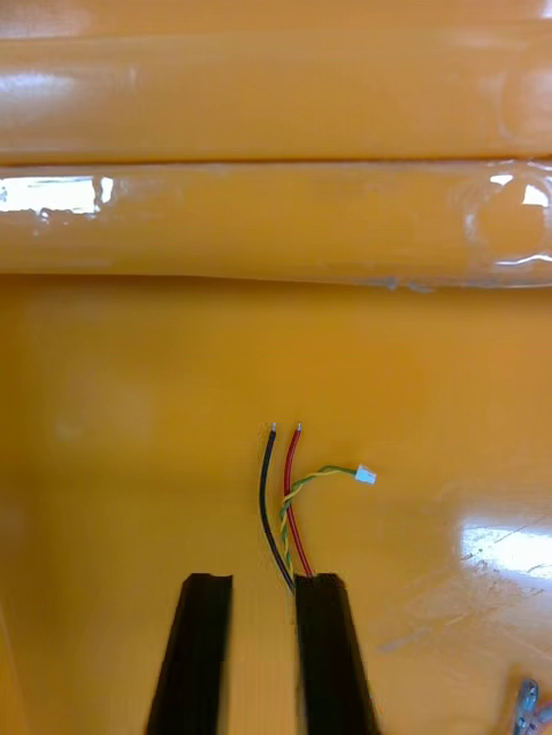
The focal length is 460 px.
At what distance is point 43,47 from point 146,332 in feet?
0.277

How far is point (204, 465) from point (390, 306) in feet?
0.257

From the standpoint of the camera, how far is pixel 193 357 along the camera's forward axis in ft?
0.457

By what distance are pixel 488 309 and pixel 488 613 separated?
0.109 m

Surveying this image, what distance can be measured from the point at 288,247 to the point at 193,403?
3.55 inches

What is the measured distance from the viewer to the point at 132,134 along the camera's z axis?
61 millimetres

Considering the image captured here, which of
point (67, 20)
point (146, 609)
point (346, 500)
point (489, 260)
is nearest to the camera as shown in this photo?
point (489, 260)

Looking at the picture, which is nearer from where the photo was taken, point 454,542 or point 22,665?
point 454,542

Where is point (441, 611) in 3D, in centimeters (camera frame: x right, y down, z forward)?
(6.2, 8.7, 15.9)

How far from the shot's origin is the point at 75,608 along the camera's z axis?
0.589 feet

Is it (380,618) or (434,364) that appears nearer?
(434,364)

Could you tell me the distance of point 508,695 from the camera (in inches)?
6.60

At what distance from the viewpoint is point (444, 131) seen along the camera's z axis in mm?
56

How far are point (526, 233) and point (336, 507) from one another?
11.3cm

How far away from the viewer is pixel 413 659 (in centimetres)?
16.8

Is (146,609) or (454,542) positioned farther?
(146,609)

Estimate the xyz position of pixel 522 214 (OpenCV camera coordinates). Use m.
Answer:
(0.033, -0.020, 0.058)

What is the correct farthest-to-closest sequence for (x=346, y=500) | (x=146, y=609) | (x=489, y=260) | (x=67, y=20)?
(x=146, y=609)
(x=346, y=500)
(x=67, y=20)
(x=489, y=260)

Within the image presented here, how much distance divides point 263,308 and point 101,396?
6.1cm

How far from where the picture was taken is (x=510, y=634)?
0.159 metres

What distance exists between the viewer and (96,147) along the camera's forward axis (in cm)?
6.2

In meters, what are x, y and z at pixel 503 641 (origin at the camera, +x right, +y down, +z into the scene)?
(0.085, 0.098, 0.160)

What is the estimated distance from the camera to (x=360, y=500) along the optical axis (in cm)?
14.9
